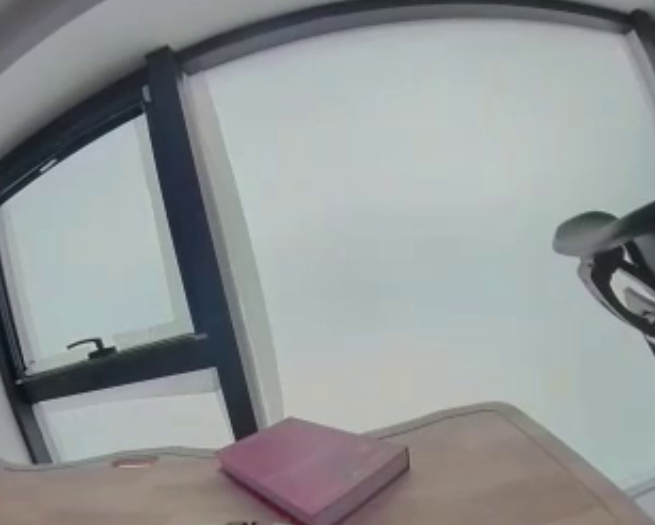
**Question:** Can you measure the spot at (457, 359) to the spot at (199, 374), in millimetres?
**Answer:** 749 mm

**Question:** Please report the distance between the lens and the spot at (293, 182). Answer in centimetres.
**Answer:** 92.7 cm

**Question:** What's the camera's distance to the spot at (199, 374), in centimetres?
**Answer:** 84.3 cm

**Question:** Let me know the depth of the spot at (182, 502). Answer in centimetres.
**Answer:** 31.3 cm

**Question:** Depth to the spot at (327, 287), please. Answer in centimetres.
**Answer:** 90.0 cm

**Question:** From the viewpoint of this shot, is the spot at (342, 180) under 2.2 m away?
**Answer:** yes

